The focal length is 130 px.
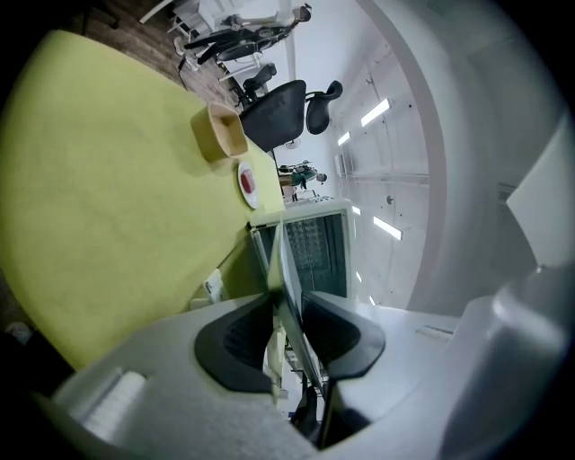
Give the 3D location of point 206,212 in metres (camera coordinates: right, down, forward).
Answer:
(-0.137, -0.028, 0.213)

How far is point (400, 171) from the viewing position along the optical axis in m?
2.469

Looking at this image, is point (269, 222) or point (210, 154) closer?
point (210, 154)

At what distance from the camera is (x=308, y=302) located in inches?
3.23

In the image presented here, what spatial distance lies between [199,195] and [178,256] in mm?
109

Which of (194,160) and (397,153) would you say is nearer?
(194,160)

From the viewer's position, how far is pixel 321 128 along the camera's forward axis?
66.4 cm

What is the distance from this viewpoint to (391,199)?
100.62 inches

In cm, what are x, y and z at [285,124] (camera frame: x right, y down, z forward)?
(-0.4, -50.3, 55.7)

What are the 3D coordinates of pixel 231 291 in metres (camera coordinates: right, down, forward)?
(-0.105, 0.120, 0.236)

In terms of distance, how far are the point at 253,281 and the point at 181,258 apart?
218 millimetres

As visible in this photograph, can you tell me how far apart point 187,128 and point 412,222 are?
12.557ft

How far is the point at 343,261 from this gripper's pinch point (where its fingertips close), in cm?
32.5

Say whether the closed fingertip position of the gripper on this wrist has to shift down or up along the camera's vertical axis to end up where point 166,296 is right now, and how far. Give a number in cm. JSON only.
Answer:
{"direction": "down", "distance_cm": 2.2}

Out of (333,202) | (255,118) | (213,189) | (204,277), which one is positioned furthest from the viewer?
(255,118)

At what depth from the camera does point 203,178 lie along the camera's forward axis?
21.5 cm

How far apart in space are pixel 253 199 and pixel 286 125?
17.83 inches

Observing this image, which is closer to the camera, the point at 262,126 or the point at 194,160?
the point at 194,160

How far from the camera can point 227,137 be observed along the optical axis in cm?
30.6

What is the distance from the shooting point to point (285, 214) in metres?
0.320

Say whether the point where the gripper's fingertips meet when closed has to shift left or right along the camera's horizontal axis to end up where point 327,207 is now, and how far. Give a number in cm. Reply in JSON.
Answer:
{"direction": "right", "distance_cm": 8.8}

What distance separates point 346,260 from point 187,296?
1.150 ft

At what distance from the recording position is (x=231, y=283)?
0.244 meters

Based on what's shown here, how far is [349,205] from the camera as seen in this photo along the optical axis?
0.298m

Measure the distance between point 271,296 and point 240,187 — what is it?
1.098 ft

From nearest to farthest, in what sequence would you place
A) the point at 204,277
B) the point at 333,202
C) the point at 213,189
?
the point at 204,277 < the point at 213,189 < the point at 333,202

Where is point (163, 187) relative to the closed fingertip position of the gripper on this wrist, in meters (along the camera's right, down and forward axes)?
(-0.162, -0.106, 0.023)
